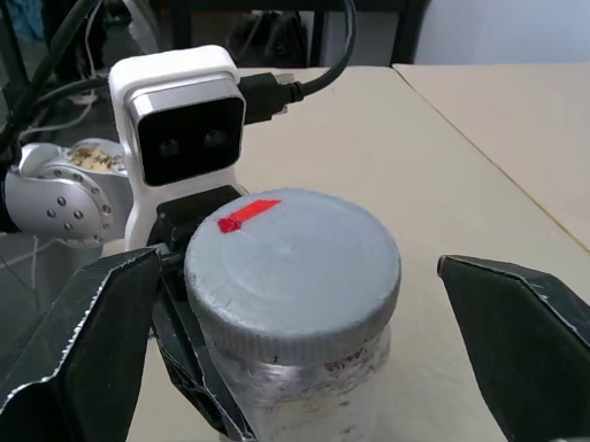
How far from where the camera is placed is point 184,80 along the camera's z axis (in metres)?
0.153

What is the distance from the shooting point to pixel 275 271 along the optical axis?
0.342 feet

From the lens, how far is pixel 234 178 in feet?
0.654

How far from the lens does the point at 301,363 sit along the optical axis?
0.098 meters

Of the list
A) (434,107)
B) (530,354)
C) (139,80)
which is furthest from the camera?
(434,107)

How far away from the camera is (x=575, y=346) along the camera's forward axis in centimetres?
6.6

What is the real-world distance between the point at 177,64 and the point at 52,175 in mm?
146

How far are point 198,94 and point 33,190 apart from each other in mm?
160

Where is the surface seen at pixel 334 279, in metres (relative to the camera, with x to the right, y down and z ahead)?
(0.009, 0.013, 0.103)

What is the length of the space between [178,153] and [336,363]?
0.101m

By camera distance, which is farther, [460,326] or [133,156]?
[133,156]

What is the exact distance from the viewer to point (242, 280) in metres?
0.103

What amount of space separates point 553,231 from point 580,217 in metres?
0.041

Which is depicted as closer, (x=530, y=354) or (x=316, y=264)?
(x=530, y=354)

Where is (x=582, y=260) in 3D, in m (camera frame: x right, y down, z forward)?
(0.226, 0.031, 0.369)

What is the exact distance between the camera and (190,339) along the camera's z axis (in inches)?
5.26

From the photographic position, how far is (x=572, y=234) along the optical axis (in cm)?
39.7
